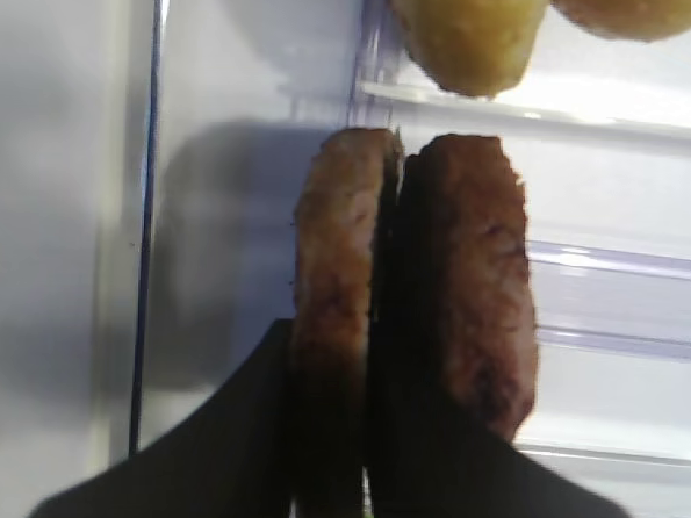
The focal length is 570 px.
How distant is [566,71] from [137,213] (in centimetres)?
13.8

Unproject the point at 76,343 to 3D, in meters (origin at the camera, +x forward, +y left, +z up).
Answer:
(0.187, 0.088, -0.027)

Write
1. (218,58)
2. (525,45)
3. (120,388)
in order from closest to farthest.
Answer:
(525,45) < (218,58) < (120,388)

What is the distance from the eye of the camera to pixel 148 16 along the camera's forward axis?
0.159m

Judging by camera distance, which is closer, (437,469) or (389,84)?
(437,469)

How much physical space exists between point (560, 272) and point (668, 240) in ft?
0.117

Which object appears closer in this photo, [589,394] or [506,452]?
[506,452]

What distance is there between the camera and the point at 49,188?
0.172 metres

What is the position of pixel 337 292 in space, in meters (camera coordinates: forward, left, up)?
(0.093, 0.001, -0.005)

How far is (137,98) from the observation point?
6.52 inches

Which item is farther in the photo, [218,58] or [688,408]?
[688,408]

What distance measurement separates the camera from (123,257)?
180 mm

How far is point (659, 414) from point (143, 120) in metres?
0.200

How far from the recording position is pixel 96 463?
20.0 centimetres

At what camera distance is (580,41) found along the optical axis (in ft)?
0.551

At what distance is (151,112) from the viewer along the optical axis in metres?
0.168

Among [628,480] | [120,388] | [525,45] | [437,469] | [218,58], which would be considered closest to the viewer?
[437,469]

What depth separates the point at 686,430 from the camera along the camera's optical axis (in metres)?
0.208

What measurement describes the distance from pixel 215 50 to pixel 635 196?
0.138 m

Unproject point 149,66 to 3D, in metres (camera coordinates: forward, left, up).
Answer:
(0.163, 0.057, 0.056)

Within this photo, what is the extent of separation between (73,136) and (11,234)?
3.7cm

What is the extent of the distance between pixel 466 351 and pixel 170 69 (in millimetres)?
124

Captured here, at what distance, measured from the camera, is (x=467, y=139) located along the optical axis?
109 mm
